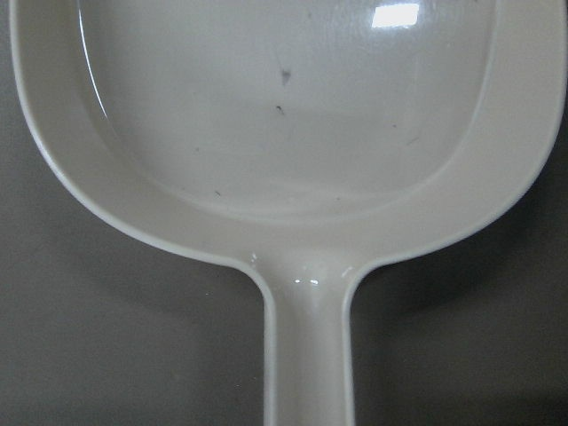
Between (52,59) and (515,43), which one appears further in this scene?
(515,43)

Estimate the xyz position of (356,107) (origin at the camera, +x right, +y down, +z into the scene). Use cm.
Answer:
(3.6, -5.4, 20.6)

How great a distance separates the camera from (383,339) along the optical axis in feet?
0.687

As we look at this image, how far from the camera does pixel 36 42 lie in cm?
18.4

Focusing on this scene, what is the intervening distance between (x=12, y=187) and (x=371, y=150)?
172 mm

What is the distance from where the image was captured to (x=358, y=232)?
0.627ft

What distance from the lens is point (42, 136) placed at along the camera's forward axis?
0.170m

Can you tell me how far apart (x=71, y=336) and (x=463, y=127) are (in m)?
0.219

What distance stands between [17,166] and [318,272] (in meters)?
0.148

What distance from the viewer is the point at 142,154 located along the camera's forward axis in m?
0.196

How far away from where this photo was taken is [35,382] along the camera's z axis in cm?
19.4

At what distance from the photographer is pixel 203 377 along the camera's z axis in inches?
7.93

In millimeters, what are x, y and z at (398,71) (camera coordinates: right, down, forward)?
(57, -72, 208)

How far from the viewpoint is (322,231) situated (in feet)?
0.647

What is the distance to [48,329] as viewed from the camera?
195 millimetres

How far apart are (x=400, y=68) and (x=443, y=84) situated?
2.4cm

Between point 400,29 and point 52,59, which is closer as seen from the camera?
point 52,59

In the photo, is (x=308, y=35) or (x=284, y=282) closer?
(x=284, y=282)

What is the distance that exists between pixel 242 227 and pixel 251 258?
24mm

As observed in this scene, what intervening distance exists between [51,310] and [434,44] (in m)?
0.228

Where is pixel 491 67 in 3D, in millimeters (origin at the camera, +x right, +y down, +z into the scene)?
(106, -76, 211)
